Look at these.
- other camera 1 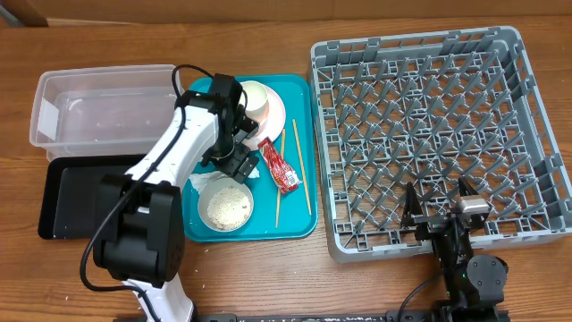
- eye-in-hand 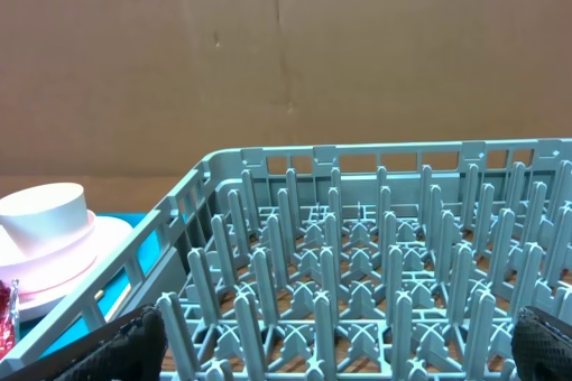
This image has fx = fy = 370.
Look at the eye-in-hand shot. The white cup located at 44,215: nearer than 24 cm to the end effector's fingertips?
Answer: No
